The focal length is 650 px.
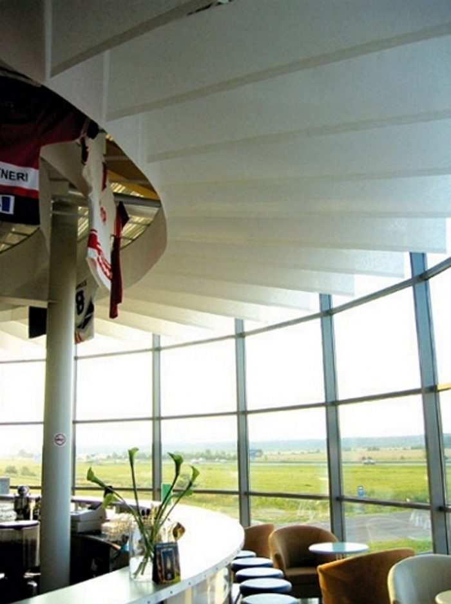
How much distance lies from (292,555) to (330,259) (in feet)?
10.7

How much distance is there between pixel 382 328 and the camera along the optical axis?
7.77 metres

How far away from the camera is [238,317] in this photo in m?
9.13

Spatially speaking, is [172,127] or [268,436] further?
[268,436]

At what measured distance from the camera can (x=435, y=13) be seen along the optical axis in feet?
10.6

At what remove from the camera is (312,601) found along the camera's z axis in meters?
7.21

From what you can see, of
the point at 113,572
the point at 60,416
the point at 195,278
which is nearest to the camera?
the point at 113,572

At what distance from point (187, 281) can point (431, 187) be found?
135 inches

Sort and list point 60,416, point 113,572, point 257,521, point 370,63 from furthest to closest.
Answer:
point 257,521 → point 60,416 → point 370,63 → point 113,572

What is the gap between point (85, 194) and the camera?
5.24 meters

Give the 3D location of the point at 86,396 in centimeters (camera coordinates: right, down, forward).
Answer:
(-257, 175, 1206)

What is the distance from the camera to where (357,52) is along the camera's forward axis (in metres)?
3.37

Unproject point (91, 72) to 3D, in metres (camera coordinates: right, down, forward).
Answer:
(-0.76, -1.30, 3.69)

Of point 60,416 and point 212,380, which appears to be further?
point 212,380

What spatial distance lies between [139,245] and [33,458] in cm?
714

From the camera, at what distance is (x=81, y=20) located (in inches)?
125

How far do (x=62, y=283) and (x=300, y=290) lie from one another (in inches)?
112

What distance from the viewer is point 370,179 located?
16.8ft

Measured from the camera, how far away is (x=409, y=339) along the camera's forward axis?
7238 millimetres

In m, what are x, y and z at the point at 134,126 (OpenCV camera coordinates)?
(-0.60, -1.17, 4.35)

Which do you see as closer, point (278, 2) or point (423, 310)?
point (278, 2)

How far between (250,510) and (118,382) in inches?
137

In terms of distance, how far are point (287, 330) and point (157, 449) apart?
10.8 feet
